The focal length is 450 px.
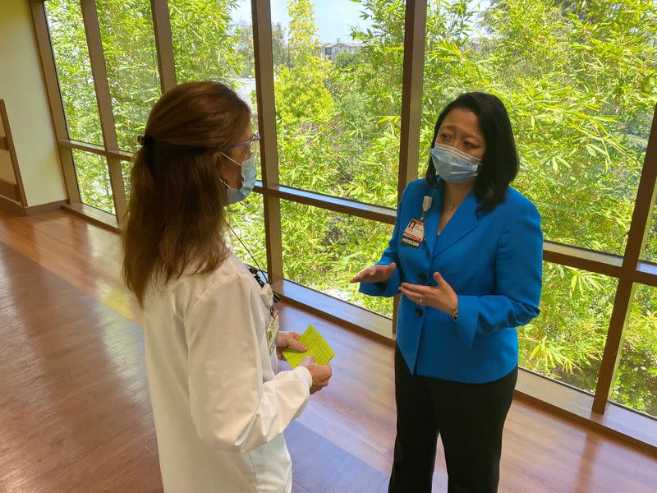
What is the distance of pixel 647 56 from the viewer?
2.11m

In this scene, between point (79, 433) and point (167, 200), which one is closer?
point (167, 200)

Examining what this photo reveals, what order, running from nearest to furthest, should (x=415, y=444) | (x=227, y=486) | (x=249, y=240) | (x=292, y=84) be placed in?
1. (x=227, y=486)
2. (x=415, y=444)
3. (x=292, y=84)
4. (x=249, y=240)

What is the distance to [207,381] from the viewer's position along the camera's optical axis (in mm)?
864

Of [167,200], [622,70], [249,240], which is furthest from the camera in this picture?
[249,240]

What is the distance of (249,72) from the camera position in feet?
13.1

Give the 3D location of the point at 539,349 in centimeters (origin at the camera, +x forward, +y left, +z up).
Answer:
(296, -139, -68)

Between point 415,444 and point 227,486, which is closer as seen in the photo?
point 227,486

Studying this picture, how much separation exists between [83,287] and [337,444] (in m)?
2.88

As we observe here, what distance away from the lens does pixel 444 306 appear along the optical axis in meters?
1.28

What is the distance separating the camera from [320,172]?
394 cm

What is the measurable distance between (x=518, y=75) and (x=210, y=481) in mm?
2519

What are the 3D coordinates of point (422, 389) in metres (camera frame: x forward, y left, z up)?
(1.51, -0.32, -0.48)

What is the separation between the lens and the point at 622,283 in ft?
6.81

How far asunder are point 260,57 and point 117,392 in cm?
242

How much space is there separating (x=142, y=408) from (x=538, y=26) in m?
3.02

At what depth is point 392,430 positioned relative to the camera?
91.3 inches

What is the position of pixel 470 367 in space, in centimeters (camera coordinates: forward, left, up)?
(137, -43, -37)

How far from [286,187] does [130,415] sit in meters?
1.95

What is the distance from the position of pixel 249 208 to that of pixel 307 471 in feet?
9.12

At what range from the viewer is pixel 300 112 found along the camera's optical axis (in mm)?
3949

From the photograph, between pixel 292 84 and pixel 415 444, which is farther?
pixel 292 84

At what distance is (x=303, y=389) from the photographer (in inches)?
41.5
